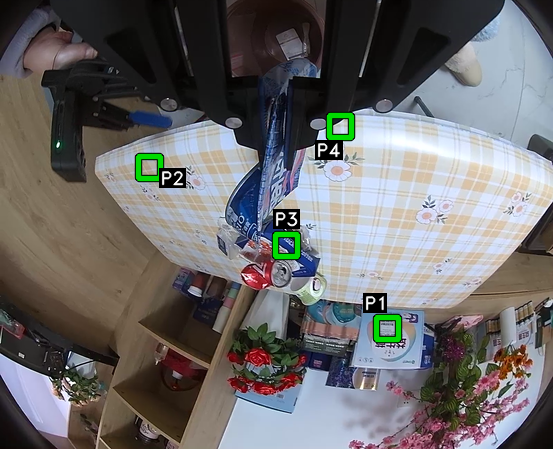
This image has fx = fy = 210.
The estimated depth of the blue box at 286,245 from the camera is 38 cm.
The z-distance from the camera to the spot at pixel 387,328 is 63 cm.
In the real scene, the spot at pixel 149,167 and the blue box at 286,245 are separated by 34 cm, point to point.
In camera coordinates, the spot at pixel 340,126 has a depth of 24 cm.
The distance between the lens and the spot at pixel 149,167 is 40 cm.
